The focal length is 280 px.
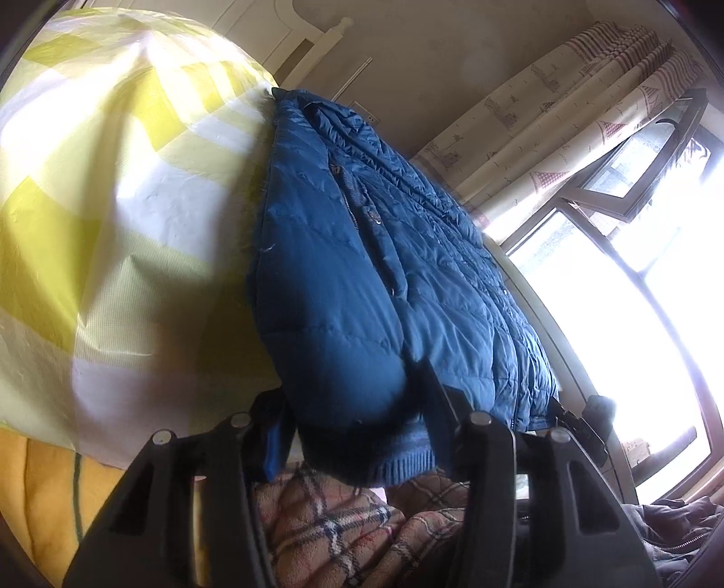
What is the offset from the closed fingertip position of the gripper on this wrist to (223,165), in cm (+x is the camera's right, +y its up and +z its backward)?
(-7.9, 11.1, -0.4)

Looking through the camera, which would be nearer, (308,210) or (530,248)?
(308,210)

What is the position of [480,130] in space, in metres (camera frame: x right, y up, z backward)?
(0.531, 0.743, -0.999)

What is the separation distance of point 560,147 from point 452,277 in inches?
35.98

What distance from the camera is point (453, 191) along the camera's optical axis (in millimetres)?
1014

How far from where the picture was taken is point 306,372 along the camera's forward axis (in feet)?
0.282

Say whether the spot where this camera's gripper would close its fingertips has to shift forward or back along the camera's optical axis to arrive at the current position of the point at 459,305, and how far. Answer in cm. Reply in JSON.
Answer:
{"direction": "forward", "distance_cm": 5.8}

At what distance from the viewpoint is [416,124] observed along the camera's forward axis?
1.213 metres

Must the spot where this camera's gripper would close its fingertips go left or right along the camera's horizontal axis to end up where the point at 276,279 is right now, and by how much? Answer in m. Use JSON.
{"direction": "left", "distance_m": 0.029}

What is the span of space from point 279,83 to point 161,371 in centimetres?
130.9

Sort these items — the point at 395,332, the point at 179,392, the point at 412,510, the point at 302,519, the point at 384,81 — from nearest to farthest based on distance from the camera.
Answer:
1. the point at 179,392
2. the point at 395,332
3. the point at 302,519
4. the point at 412,510
5. the point at 384,81

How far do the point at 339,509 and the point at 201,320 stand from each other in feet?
0.697

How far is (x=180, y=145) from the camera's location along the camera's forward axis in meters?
0.112

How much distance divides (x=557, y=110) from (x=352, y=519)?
4.457 ft

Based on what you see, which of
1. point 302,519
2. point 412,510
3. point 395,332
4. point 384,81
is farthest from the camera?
point 384,81

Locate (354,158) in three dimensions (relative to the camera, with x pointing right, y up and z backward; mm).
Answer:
(-8, 162, -298)

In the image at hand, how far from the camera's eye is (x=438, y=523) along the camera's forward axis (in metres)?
0.223

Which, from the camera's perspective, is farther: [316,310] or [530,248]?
[530,248]

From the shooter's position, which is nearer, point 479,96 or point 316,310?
point 316,310

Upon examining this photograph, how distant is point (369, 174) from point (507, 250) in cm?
118.5

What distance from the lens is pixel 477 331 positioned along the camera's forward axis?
0.187m

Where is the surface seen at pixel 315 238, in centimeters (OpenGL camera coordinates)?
(-1.9, 2.5, -11.5)

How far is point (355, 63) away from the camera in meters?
0.928

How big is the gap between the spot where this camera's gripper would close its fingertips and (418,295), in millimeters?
54

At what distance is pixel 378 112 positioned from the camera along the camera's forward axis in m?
1.141

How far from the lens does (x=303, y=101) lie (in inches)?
11.49

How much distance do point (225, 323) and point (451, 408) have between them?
0.269 feet
